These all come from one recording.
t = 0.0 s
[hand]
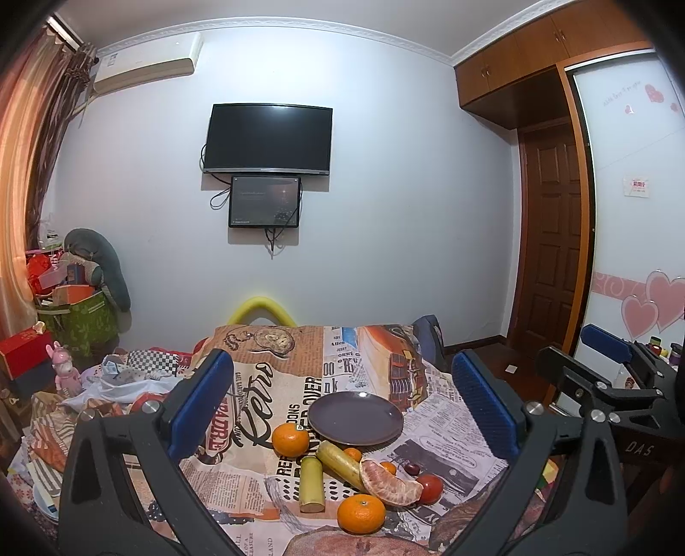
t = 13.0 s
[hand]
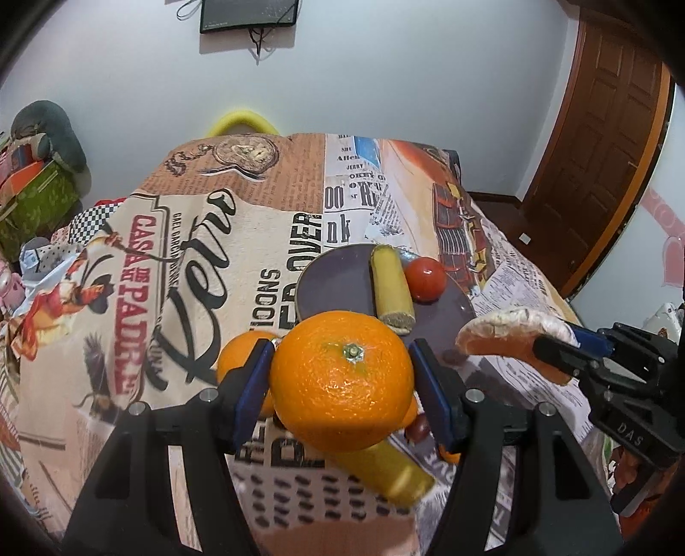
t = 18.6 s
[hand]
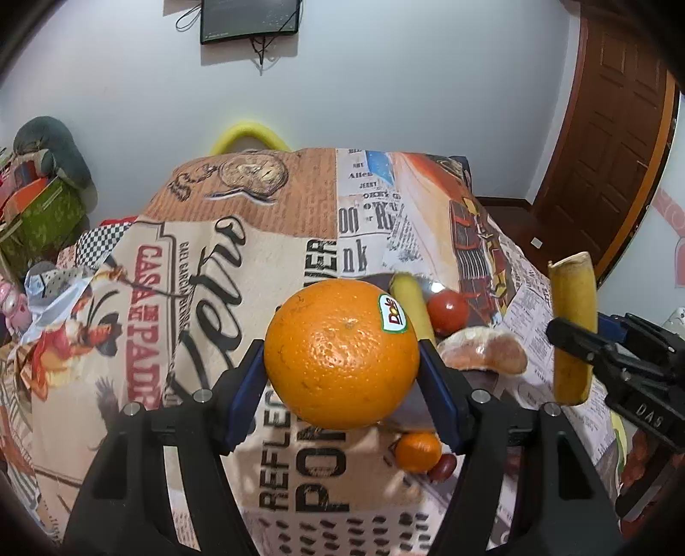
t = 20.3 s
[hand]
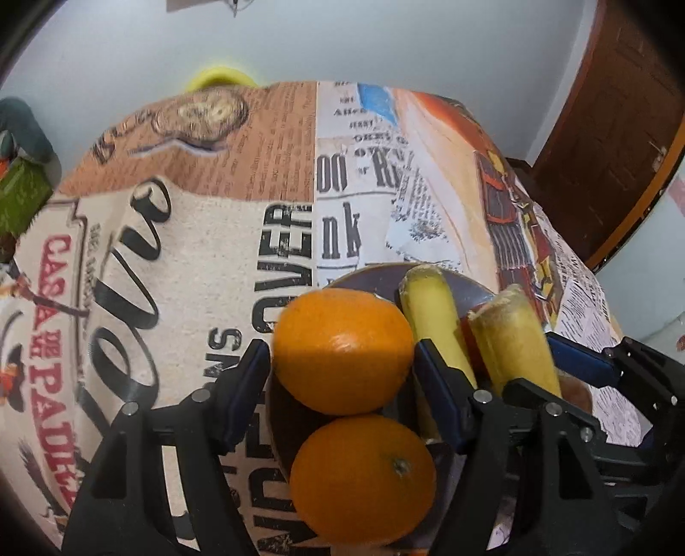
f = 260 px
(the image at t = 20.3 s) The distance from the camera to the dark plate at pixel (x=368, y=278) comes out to 18 cm.
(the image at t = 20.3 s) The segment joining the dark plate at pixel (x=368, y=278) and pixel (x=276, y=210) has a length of 10 cm.
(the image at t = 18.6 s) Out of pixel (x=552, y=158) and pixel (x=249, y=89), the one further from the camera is pixel (x=552, y=158).
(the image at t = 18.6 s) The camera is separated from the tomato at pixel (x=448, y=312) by 25 cm.
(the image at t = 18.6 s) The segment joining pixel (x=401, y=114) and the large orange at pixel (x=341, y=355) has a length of 136 cm.
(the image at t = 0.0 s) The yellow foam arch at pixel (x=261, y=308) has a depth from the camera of 149 cm.
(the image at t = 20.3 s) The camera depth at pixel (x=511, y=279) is 21 cm.
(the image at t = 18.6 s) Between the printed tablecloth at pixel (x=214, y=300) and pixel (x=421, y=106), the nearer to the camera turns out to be the printed tablecloth at pixel (x=214, y=300).
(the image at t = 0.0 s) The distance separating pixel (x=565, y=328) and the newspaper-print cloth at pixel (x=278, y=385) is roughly 207 cm.
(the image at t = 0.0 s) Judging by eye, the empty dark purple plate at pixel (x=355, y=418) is 49 cm from the camera.
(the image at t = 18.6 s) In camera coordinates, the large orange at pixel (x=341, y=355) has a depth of 9 cm.
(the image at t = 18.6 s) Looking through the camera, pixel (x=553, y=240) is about 154 cm away.
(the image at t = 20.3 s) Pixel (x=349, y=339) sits 10 cm from the camera.
